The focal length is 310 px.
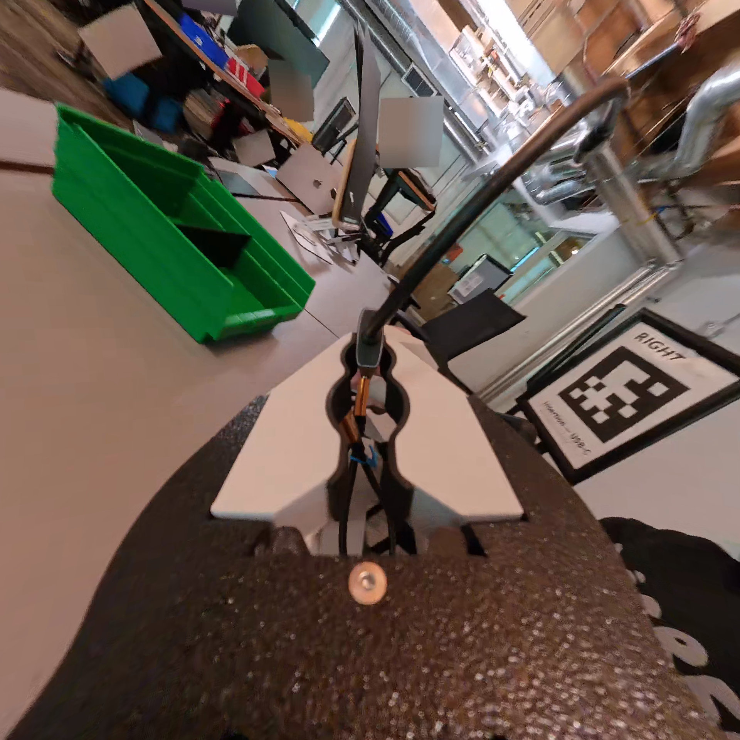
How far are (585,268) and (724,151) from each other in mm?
1318

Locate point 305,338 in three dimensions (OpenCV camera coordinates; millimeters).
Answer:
(-125, -61, 599)

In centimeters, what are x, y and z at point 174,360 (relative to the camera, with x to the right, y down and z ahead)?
(-22.0, -1.0, 34.9)

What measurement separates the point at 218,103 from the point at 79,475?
6762mm

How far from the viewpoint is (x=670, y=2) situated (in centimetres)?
244.8

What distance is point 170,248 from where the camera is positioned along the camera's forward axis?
0.35 metres

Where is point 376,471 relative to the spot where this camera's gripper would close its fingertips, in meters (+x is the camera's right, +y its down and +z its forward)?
(0.009, 0.158, 0.285)

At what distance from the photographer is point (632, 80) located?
9.363ft

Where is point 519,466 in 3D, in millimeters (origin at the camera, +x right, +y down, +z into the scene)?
(36, 23, 75)

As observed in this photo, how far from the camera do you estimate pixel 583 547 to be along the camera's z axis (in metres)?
0.06

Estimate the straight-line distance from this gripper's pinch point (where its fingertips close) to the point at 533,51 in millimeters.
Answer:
3892

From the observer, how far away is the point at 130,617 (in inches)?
1.94

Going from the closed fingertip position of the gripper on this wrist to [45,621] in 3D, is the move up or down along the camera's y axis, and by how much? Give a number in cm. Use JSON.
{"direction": "down", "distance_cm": 15.4}

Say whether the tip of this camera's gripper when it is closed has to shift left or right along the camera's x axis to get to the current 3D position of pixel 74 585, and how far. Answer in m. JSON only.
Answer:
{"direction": "left", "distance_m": 0.179}

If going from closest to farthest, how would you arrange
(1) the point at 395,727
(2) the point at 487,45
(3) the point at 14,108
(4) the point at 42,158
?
(1) the point at 395,727, (4) the point at 42,158, (3) the point at 14,108, (2) the point at 487,45

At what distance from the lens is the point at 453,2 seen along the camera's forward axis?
4.21m

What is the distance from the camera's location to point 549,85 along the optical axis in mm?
2769

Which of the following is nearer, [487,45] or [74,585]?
[74,585]

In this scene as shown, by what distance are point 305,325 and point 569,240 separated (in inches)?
211.00

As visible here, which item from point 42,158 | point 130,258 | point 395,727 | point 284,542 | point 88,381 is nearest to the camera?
point 395,727

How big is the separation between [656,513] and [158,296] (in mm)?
2861

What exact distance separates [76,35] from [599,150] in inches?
194.86

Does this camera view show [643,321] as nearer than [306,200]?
Yes

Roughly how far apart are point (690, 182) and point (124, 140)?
14.378ft

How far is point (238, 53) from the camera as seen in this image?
103.02 inches

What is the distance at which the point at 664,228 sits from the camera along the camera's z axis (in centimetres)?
294.3

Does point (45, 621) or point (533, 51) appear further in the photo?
point (533, 51)
